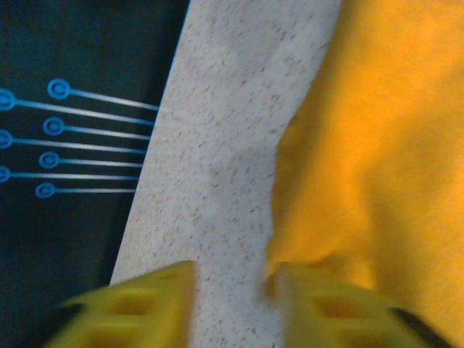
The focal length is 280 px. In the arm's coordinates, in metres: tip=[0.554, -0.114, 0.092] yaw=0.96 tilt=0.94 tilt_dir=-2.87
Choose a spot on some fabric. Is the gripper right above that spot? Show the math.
Fabric: pixel (367, 192)
Spot straight below the gripper: (323, 253)
Gap right in the picture ≈ 0.017 m
Gap up in the picture ≈ 0.028 m
Picture right, in the arm's axes = (cos(yaw), sin(yaw)) = (cos(0.96), sin(0.96)) = (0.574, 0.819)
Picture up, in the arm's axes = (-sin(yaw), cos(yaw)) = (-0.819, 0.574)
Move = gap right × picture right + gap up × picture up = 0.017 × (0.574, 0.819) + 0.028 × (-0.819, 0.574) = (-0.013, 0.030) m
New position = tip + move = (0.554, -0.114) + (-0.013, 0.030) = (0.541, -0.084) m
Length of the move = √((-0.013)² + 0.030²) = 0.033 m
Lined up (within 0.02 m)? 0.033 ≥ 0.02, so no
